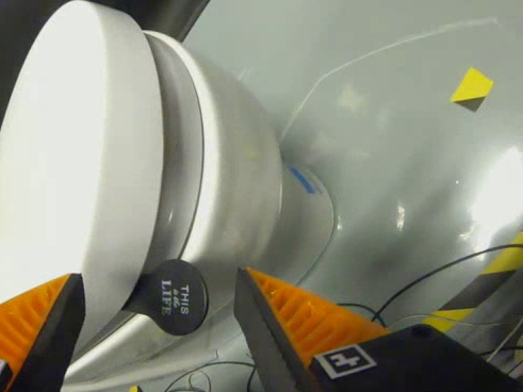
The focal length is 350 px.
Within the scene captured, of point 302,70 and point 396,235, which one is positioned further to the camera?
point 302,70

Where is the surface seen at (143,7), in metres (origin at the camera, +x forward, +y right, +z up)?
(0.727, -0.276, 0.546)

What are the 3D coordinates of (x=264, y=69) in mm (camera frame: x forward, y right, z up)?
(594, 15, 256)

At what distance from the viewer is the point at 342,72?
51.0cm

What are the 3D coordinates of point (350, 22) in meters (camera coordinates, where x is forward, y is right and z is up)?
(0.504, 0.169, 0.311)

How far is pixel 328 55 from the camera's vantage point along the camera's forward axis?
0.528m

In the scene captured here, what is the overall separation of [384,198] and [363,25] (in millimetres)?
311

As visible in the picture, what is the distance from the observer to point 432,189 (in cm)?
42.6

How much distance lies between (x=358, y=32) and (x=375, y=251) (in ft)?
1.236

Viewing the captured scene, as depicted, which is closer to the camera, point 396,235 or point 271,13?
point 396,235

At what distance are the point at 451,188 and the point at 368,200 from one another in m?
0.121

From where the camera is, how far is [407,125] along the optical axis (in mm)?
450

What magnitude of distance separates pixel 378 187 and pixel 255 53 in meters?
0.366

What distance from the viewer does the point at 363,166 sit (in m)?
0.483

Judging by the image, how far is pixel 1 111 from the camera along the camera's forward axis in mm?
668

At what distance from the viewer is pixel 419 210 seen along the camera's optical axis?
0.433m

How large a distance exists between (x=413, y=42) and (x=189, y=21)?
2.111ft

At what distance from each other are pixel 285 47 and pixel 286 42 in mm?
13

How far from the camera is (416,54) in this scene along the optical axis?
0.441 meters

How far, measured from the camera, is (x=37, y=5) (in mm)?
543

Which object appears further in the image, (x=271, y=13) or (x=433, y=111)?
(x=271, y=13)
